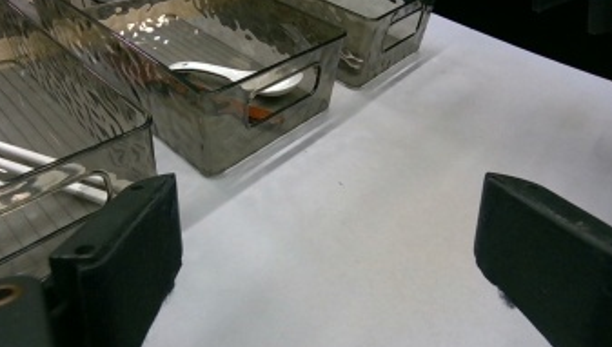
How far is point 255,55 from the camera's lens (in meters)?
0.419

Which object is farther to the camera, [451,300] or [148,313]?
[451,300]

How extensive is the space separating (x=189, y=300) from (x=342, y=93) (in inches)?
10.19

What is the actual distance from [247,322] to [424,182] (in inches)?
7.16

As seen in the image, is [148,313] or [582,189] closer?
[148,313]

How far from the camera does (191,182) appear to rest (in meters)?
0.291

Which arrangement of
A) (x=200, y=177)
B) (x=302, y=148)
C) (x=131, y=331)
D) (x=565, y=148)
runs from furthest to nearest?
(x=565, y=148) → (x=302, y=148) → (x=200, y=177) → (x=131, y=331)

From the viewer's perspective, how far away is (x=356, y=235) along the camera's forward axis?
277mm

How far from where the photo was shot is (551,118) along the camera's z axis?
42.3 cm

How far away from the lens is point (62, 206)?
0.256m

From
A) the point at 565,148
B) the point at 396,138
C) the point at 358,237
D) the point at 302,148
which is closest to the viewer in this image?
the point at 358,237

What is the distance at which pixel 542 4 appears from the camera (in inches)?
11.86

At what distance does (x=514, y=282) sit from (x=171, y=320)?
0.188 meters

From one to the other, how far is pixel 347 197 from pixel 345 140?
0.068m

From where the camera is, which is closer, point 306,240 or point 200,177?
point 306,240

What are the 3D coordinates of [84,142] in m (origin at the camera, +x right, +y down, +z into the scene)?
(-0.172, -0.024, 0.301)

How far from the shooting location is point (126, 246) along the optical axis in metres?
0.071

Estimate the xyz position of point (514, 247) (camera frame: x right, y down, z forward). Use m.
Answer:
(0.042, 0.015, 0.080)

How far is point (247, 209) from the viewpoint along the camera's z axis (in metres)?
0.280

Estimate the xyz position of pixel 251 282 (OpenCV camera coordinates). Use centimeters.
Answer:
(-3.3, 6.6, 24.0)

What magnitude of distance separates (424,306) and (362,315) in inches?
1.60

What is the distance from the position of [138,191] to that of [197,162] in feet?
0.686

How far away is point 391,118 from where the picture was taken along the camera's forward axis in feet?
1.260
